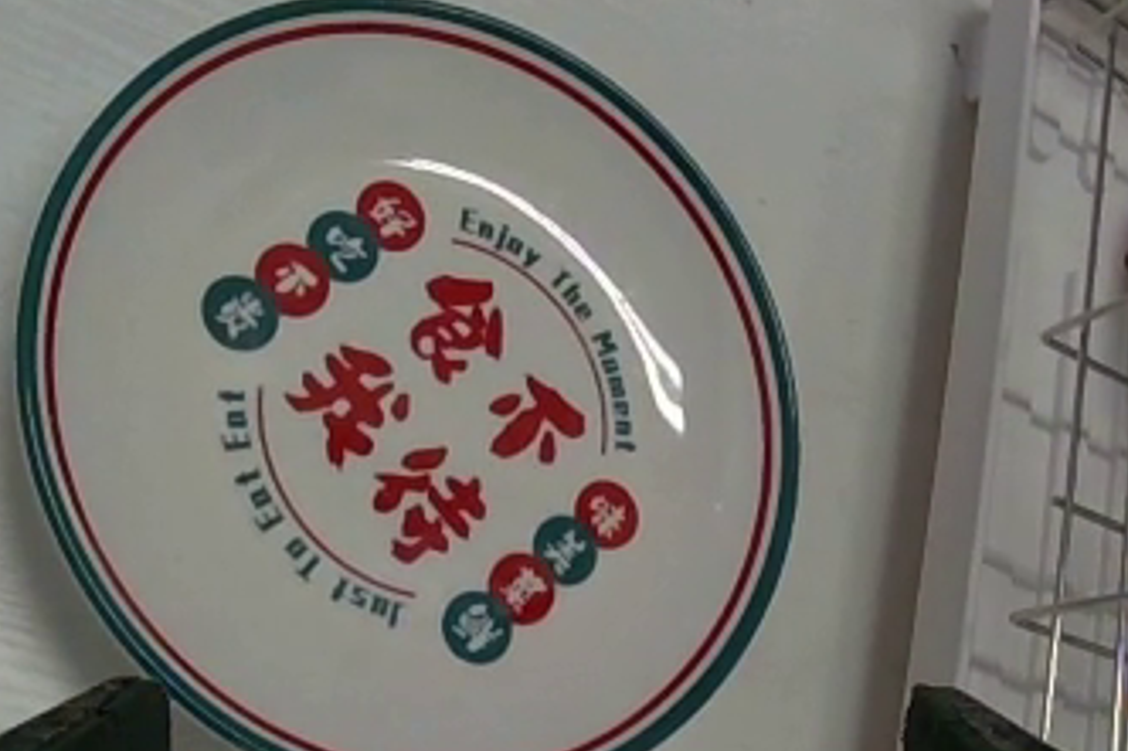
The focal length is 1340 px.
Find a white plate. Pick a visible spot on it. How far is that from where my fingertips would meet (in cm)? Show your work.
Where the fingertips would meet: at (527, 714), depth ~ 14.9 cm
White plate: at (409, 412), depth ~ 33.3 cm
Forward = object depth - fingertip depth = 33.3 - 14.9 = 18.4 cm
Right of the fingertips ~ -3.6 cm
Down from the fingertips ~ -5.4 cm
Total distance = sqrt(forward**2 + right**2 + down**2) = sqrt(18.4**2 + (-3.6)**2 + (-5.4)**2) = 19.5 cm
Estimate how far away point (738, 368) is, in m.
0.370
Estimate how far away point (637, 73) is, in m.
0.404
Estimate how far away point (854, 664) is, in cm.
40.8
